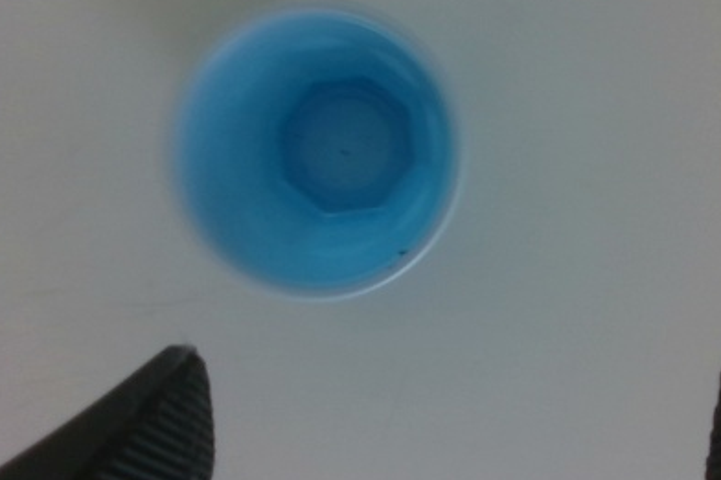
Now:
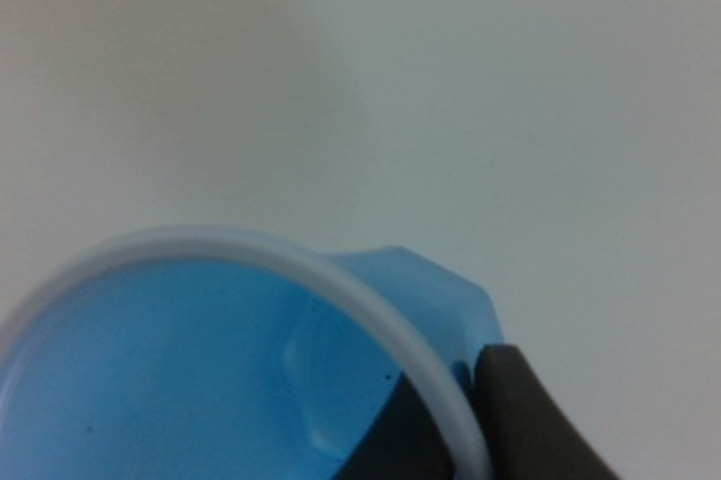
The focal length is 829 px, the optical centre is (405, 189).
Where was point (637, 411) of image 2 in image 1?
[537, 185]
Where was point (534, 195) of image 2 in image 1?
[456, 28]
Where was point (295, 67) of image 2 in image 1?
out of view
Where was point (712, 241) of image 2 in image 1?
[588, 56]
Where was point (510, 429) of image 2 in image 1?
on the gripper
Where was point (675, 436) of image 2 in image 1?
[566, 203]
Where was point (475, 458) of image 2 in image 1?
on the gripper
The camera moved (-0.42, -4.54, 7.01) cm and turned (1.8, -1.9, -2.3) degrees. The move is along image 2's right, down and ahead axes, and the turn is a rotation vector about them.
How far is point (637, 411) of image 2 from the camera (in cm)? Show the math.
Same point in image 1: (537, 185)
Lens distortion: small
Without the rotation = (537, 185) rotated by (-1.8, 1.9, 2.3) degrees = (565, 217)
Shift in y = 217 − 411 = -194 px
Pixels from centre = 217 − 189 = 28 px
Depth = (focal length × move down − pixels from centre × move ahead) ÷ shift = (829 × (-4.54) − 28 × 7.01) ÷ (-194) = (-3763.66 − 196.28) ÷ (-194) = -3959.94 ÷ (-194) = 20.4 cm
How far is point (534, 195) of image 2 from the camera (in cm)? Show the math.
Same point in image 1: (456, 28)
Lens distortion: small
Without the rotation = (456, 28) rotated by (-1.8, 1.9, 2.3) degrees = (489, 57)
Shift in y = 57 − 195 = -138 px
Pixels from centre = 57 − 189 = -132 px
Depth = (focal length × move down − pixels from centre × move ahead) ÷ shift = (829 × (-4.54) − (-132) × 7.01) ÷ (-138) = (-3763.66 − (-925.32)) ÷ (-138) = -2838.34 ÷ (-138) = 20.6 cm
